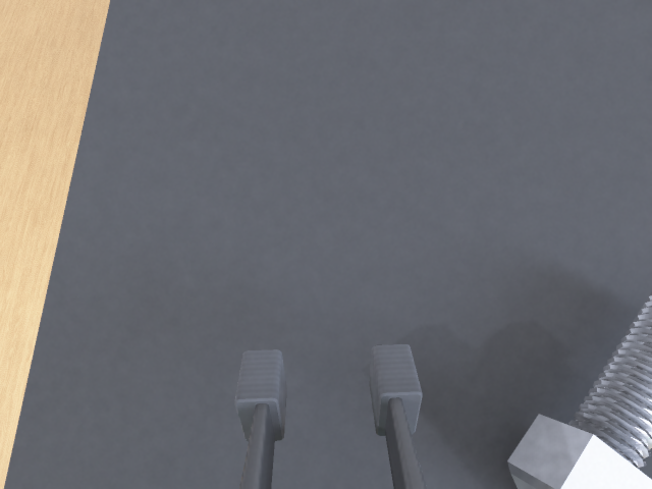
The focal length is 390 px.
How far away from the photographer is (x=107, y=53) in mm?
250

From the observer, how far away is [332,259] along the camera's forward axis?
0.169 metres

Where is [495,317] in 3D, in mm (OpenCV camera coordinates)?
(66, 28, 151)

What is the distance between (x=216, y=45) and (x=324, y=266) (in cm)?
16.9

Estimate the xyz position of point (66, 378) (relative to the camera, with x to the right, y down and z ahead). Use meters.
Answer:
(-0.103, 0.053, 0.154)

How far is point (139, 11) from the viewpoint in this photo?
268 mm

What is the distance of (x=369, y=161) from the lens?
192 millimetres

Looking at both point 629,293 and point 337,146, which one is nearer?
point 629,293

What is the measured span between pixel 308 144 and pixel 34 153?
5.819ft

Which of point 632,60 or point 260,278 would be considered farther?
point 632,60

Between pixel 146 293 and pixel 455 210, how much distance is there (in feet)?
0.464

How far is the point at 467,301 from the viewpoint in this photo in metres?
0.155

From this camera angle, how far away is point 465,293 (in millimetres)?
157

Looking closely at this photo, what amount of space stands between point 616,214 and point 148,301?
20.5 cm

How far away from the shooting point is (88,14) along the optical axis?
194.3cm

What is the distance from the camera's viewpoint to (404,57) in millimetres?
224

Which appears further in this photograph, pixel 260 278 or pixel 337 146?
pixel 337 146
